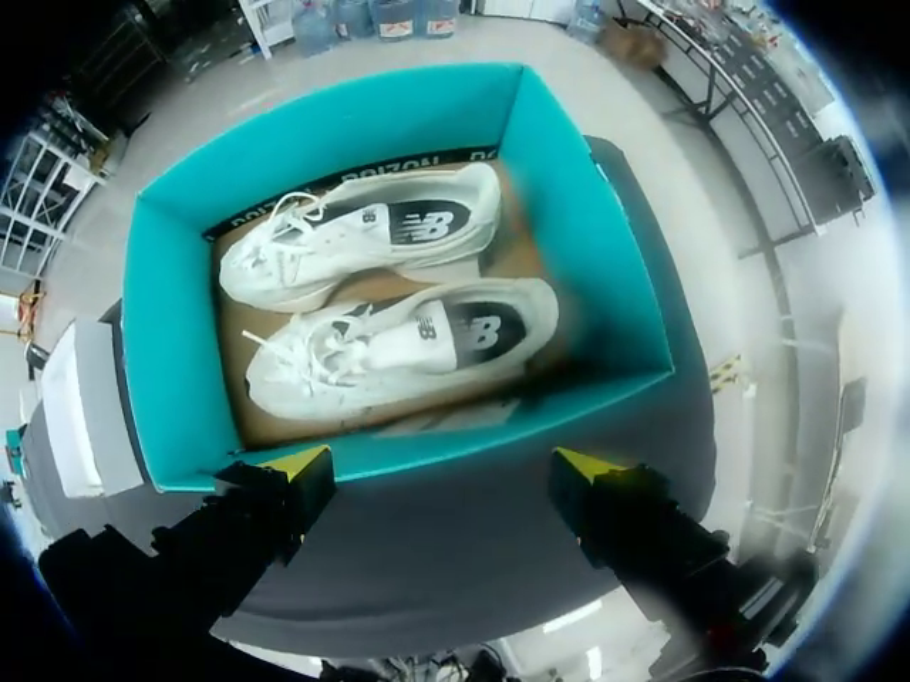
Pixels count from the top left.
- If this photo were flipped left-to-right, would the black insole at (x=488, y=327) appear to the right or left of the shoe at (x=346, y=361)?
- left
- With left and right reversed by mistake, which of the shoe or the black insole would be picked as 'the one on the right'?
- the shoe
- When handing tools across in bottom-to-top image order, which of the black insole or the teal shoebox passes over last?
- the teal shoebox
